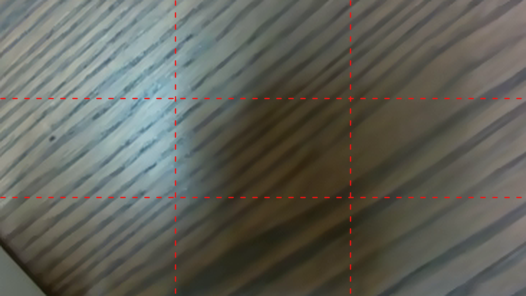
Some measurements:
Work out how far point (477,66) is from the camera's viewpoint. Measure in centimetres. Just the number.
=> 11.9
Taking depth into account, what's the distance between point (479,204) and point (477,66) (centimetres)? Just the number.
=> 3.3
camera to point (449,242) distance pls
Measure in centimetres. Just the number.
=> 12.1
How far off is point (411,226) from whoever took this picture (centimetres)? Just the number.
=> 12.1
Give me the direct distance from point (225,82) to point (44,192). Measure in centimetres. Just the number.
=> 5.6
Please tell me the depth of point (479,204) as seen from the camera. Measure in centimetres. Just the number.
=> 12.1
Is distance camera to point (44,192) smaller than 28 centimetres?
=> yes
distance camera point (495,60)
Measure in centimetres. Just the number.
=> 12.0
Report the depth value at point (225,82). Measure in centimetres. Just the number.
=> 11.7
